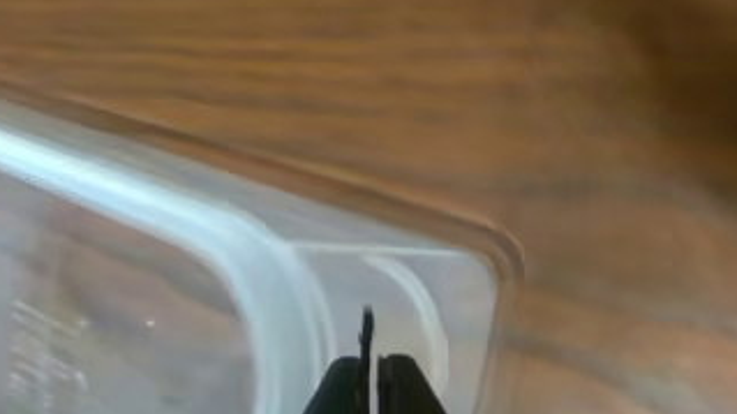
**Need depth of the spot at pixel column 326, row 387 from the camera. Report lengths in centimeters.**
Depth: 8.5 centimeters.

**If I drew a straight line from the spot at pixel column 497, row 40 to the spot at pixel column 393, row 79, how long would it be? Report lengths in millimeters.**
I get 29 millimeters.

